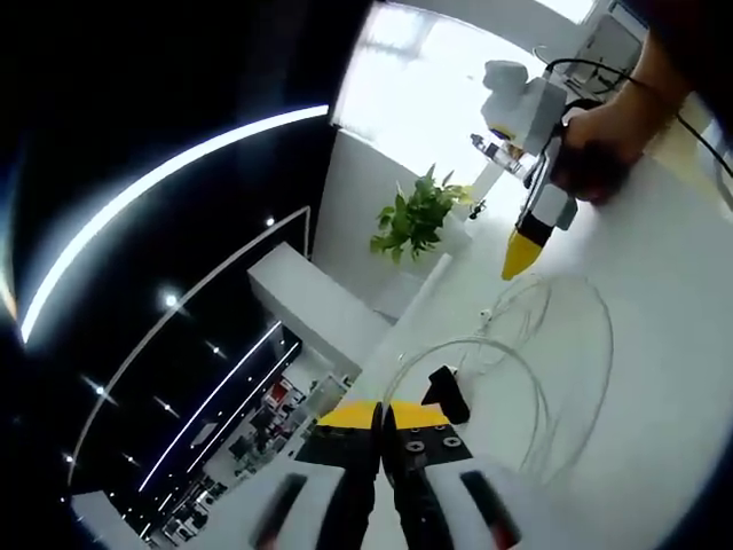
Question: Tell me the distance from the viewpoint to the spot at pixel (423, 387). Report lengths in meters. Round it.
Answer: 0.30 meters.

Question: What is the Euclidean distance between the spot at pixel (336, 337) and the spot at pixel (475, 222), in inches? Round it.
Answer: 85 inches.

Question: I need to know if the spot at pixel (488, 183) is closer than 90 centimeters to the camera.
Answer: No.

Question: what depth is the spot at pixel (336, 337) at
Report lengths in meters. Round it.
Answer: 2.80 meters.

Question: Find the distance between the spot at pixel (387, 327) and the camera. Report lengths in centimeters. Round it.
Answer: 308 centimeters.

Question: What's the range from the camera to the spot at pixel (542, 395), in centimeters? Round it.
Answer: 11 centimeters.

